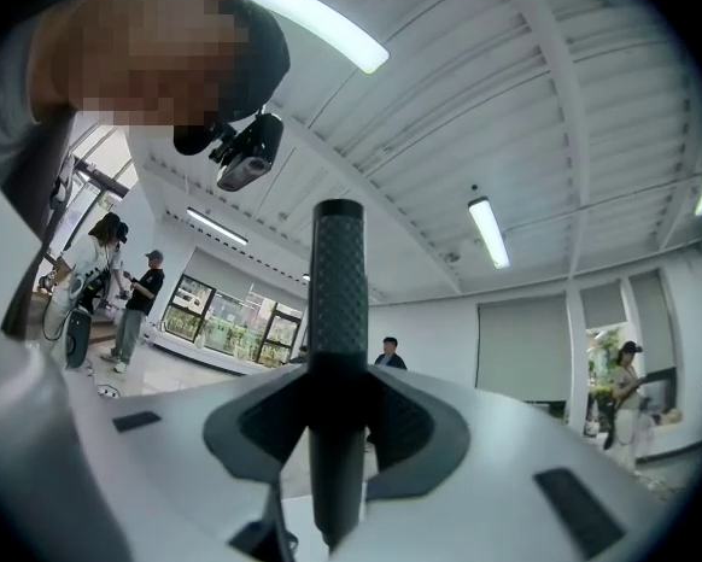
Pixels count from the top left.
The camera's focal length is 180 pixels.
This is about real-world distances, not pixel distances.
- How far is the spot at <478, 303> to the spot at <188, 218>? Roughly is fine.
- Around 6.0 m
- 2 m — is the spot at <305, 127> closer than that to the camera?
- Yes
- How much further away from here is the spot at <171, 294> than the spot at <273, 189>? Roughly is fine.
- Around 1.1 m
